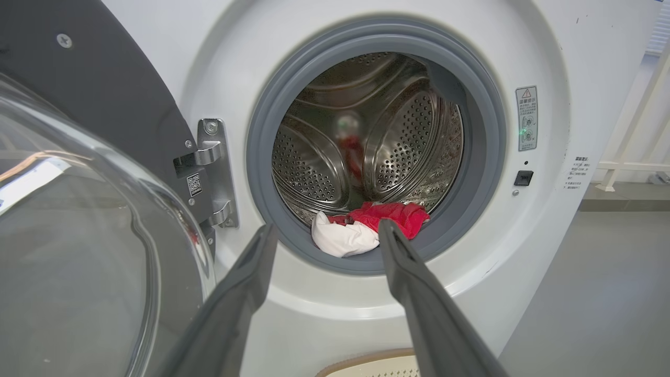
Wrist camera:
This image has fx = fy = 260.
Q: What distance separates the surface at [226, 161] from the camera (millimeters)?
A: 286 mm
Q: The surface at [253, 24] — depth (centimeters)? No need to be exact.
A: 24 cm
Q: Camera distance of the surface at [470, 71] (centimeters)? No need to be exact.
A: 27 cm
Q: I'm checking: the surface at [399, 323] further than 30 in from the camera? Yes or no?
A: No
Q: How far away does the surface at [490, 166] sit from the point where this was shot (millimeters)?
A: 320 mm
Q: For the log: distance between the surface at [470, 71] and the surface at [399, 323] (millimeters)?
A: 371 mm
